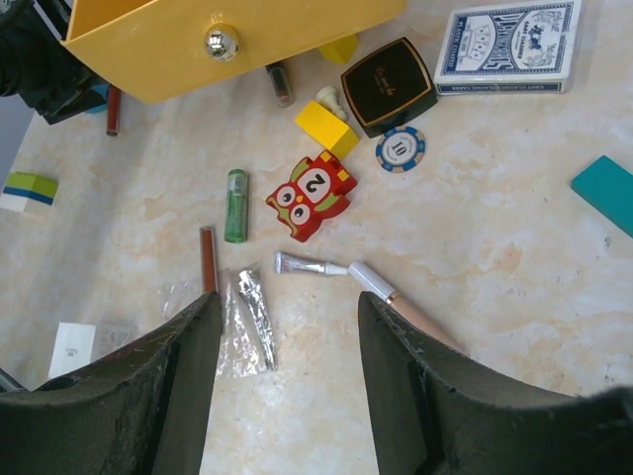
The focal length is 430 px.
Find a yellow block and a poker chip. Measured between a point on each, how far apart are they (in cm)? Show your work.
Yellow block: pixel (325, 128), depth: about 35.6 cm
Poker chip: pixel (401, 147), depth: about 34.3 cm
Offset across the image: about 6.3 cm
Depth offset = 35.6 - 34.3 = 1.3 cm
Straight-line distance = sqrt(offset across the image^2 + depth offset^2) = sqrt(6.3^2 + 1.3^2) = 6.4 cm
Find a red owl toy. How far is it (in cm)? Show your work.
Location: (308, 200)
Opposite edges: (281, 222), (342, 167)
Size in the image = sqrt((342 - 281)^2 + (222 - 167)^2) = 82 px
Physical size: about 6.8 cm
Depth = focal length * physical size / size in the image = 430 * 6.8 / 82 = 35.7 cm
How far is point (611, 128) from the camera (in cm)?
28.0
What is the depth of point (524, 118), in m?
0.31
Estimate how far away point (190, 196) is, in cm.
44.3
